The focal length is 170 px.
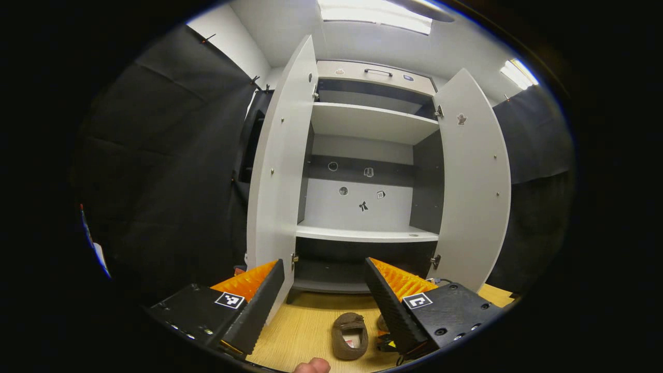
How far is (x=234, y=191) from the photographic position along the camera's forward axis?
2.779ft

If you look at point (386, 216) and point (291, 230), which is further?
point (386, 216)

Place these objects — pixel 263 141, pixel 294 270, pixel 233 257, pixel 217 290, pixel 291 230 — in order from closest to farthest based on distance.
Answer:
pixel 217 290 < pixel 263 141 < pixel 291 230 < pixel 294 270 < pixel 233 257

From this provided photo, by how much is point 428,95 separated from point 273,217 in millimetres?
685

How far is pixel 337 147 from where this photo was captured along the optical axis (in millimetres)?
712

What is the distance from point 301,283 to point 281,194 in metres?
0.328

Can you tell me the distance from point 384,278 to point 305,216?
0.629 metres

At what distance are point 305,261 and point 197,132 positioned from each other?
32.52 inches

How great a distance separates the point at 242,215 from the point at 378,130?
908 mm

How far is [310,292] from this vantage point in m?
0.490

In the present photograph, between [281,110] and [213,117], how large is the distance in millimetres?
766

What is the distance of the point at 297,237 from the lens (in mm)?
452

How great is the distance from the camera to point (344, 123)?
23.18 inches

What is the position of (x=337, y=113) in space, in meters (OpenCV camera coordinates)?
(0.024, -0.287, 0.517)

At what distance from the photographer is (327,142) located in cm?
71.4

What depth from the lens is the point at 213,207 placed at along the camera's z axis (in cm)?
69.3

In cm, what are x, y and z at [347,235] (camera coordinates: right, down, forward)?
(4.5, 14.2, 41.2)

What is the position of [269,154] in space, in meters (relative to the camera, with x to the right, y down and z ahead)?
(-0.077, -0.048, 0.197)

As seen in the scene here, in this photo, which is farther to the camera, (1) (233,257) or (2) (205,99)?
(1) (233,257)

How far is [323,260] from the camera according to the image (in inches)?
23.50

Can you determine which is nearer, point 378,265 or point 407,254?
point 378,265

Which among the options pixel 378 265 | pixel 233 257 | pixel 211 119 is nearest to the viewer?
pixel 378 265

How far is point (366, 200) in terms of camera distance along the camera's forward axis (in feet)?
2.297
